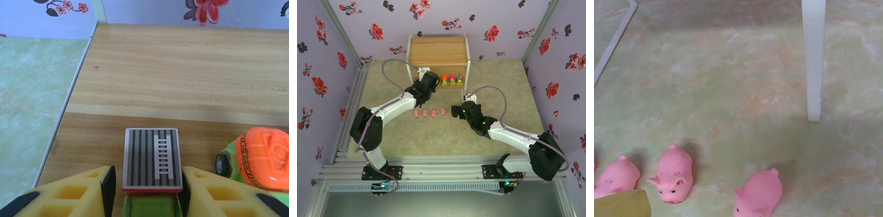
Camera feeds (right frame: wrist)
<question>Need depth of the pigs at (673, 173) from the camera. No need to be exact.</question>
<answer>Depth: 21cm.</answer>
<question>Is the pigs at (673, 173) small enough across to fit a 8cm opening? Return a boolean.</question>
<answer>true</answer>
